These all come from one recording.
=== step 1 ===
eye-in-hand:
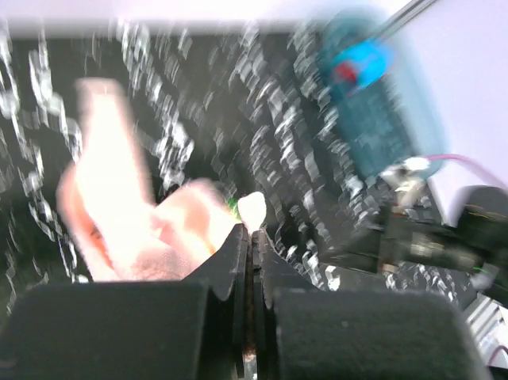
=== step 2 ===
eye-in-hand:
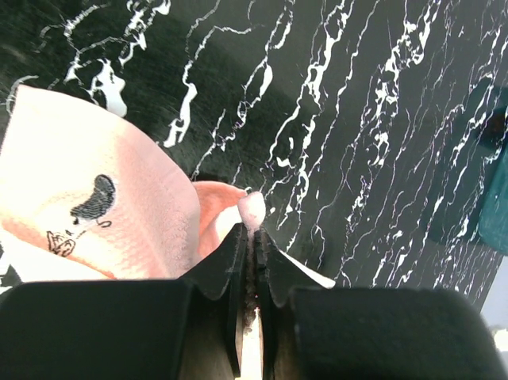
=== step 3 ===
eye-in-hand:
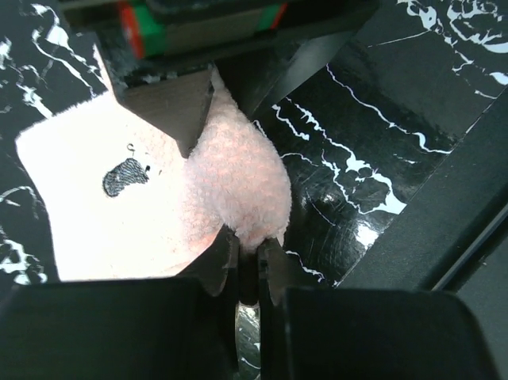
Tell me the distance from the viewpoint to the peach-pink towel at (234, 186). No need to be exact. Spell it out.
One hundred eight millimetres
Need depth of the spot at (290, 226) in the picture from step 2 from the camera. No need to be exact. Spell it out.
Three hundred twenty-five millimetres
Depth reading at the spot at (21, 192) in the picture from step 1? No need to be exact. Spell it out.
Three hundred sixty-five millimetres
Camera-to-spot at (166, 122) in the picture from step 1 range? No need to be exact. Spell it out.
Four hundred seventy-two millimetres
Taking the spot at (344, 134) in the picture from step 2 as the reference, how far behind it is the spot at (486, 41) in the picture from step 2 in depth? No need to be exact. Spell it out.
One hundred thirteen millimetres
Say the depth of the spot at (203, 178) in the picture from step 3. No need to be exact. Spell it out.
One hundred thirteen millimetres
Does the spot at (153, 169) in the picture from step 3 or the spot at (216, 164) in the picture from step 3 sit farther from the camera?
The spot at (153, 169) in the picture from step 3
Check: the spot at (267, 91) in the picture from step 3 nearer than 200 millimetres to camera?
Yes
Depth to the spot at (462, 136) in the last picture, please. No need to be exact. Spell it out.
One hundred fifty-nine millimetres
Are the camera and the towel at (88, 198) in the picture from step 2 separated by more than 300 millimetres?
No
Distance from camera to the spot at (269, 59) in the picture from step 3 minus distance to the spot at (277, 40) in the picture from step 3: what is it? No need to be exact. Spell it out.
Thirty millimetres
